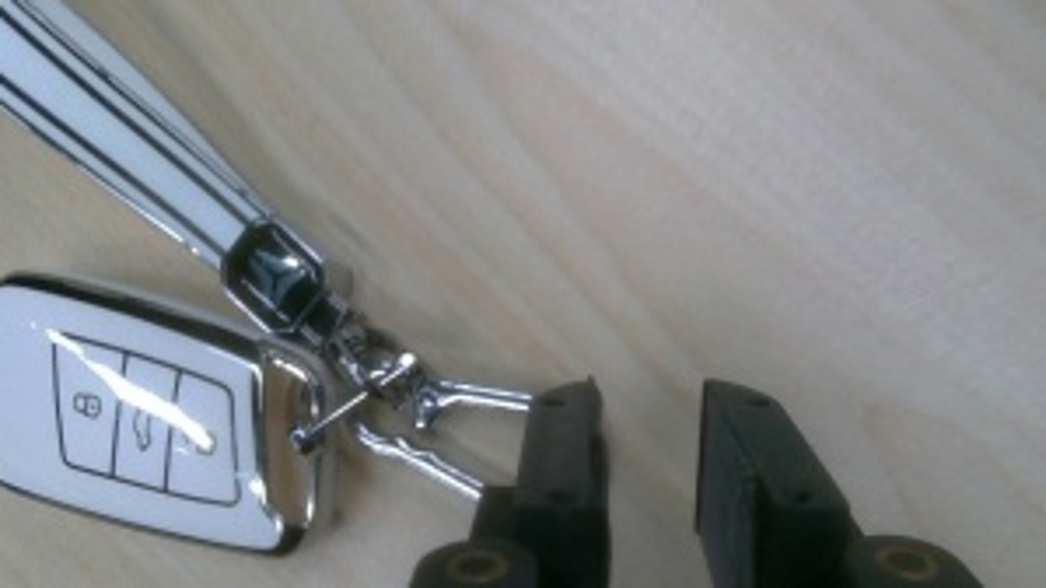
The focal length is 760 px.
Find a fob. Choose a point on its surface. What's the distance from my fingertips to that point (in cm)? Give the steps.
Where the fingertips would meet: at (639, 436), depth ≈ 11.2 cm
Fob: at (141, 407), depth ≈ 12.5 cm
Ahead = object depth - fingertip depth = 12.5 - 11.2 = 1.3 cm
Right of the fingertips ≈ -8.1 cm
Down from the fingertips ≈ -0.4 cm
Distance = √(ahead² + right² + down²) = √(1.3² + (-8.1)² + (-0.4)²) = 8.2 cm
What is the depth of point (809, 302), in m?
0.126
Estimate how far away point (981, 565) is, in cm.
12.5
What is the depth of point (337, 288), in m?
0.133
